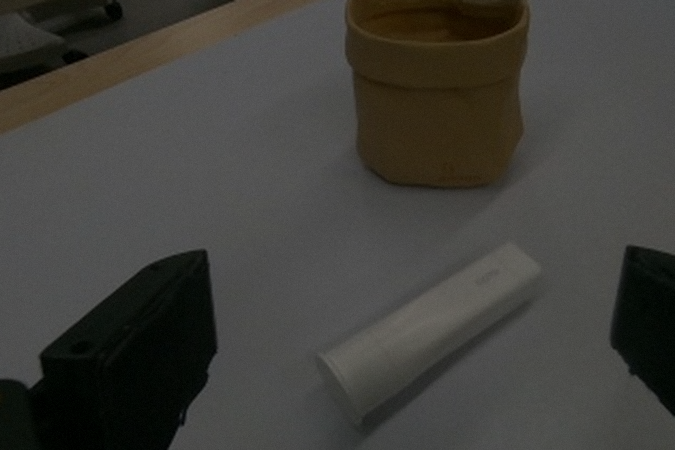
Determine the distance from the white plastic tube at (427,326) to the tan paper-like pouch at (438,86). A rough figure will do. Somewhere around 4 inches.
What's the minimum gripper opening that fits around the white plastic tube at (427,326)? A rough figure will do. 1 inch, roughly.
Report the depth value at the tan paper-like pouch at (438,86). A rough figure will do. It's 7 inches away.
